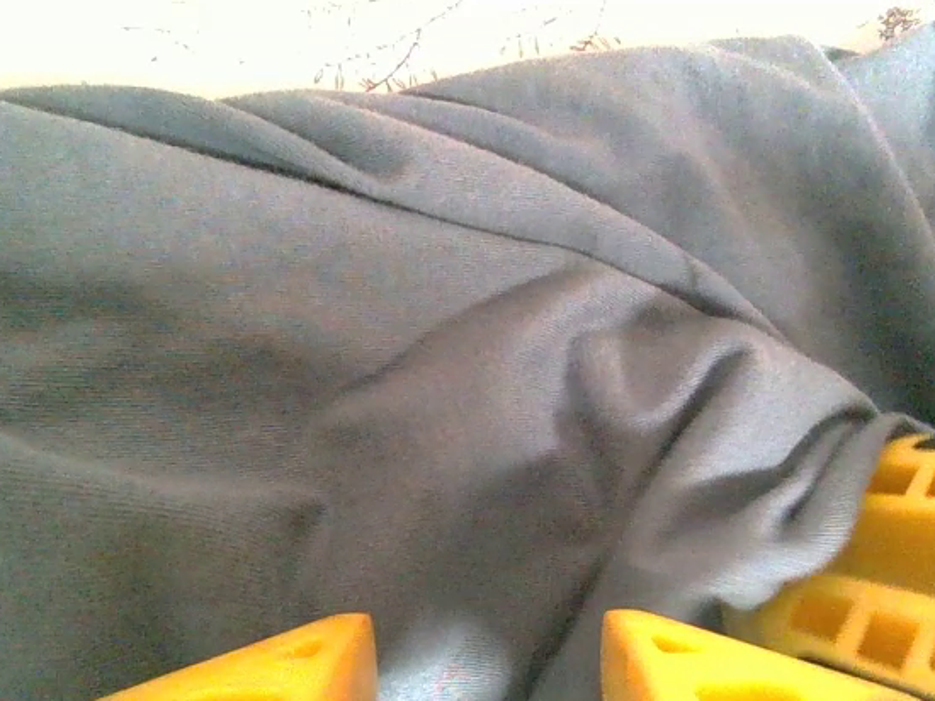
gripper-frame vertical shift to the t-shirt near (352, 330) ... Up: 29mm
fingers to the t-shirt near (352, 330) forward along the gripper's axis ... 48mm
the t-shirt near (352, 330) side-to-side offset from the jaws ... Left: 25mm
